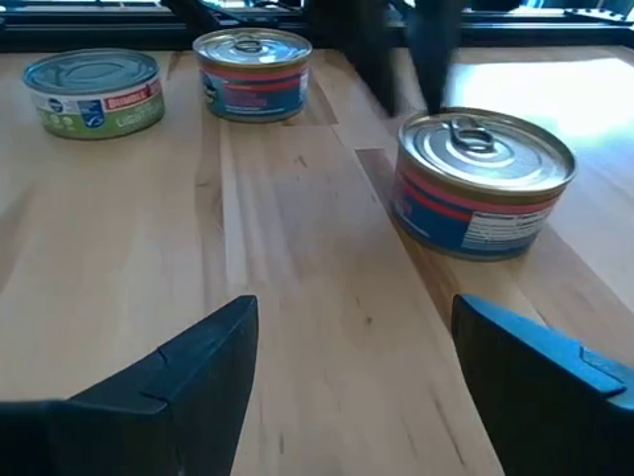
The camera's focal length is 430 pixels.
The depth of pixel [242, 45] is 32cm.
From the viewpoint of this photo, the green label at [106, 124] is 28cm away.
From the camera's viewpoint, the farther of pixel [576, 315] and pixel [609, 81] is pixel [609, 81].
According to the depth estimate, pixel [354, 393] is 15cm from the camera.
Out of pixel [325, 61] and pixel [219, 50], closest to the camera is pixel [219, 50].
